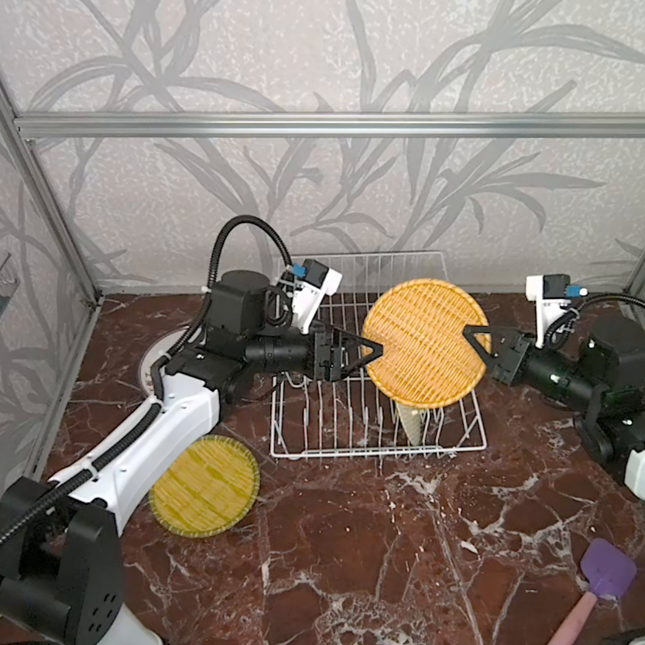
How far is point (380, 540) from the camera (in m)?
0.895
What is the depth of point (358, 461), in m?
0.975
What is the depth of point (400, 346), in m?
0.805
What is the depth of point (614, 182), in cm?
108.6
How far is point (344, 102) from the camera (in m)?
0.961
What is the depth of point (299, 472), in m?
0.966
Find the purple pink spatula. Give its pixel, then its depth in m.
(605, 570), 0.856 m
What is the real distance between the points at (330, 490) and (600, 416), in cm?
46.5
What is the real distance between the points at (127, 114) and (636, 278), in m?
1.069
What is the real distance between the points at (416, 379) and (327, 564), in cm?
32.1
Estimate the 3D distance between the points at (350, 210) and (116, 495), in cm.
78.9
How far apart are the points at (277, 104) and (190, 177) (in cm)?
22.5
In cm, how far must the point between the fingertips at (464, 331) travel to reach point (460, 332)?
0.6
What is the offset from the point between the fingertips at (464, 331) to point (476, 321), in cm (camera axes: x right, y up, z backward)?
1.5, 1.3, 0.7
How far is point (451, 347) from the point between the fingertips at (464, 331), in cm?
2.8
